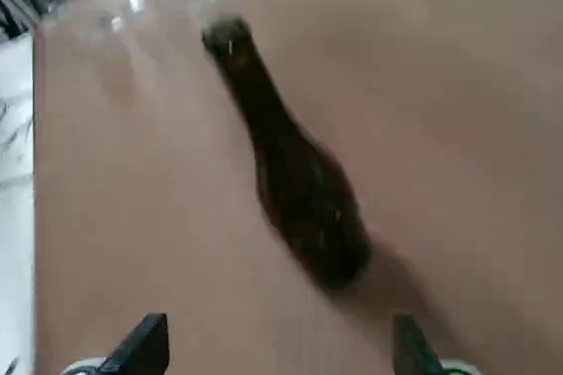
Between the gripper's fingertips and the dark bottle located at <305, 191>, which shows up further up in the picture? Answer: the dark bottle located at <305, 191>
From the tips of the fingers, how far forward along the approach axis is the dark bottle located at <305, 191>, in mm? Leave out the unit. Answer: 172
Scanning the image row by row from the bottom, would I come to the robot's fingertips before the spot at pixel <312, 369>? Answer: no
